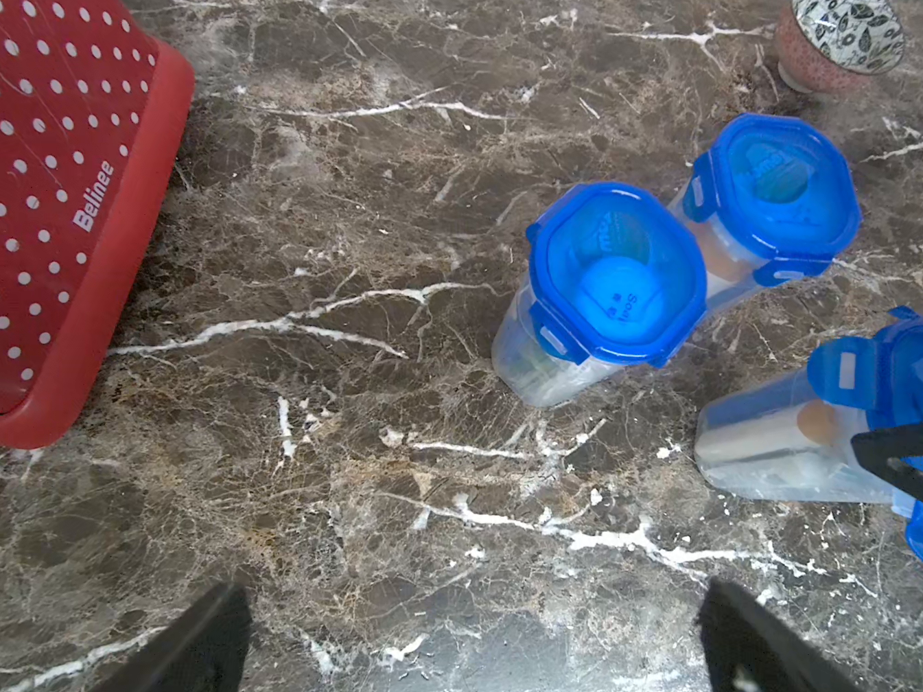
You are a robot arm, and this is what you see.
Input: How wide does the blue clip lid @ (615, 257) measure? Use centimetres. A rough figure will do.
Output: 9cm.
